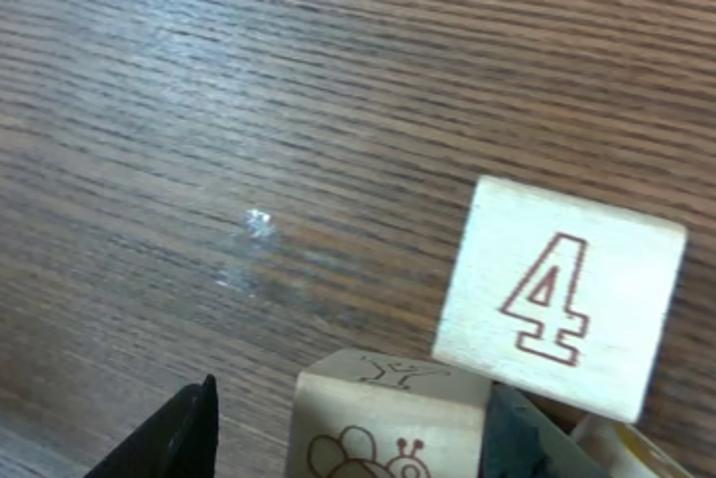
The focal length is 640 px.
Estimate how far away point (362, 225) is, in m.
0.132
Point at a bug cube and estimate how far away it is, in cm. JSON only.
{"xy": [388, 410], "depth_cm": 9.5}
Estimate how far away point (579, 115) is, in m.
0.123
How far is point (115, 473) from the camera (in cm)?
6.6
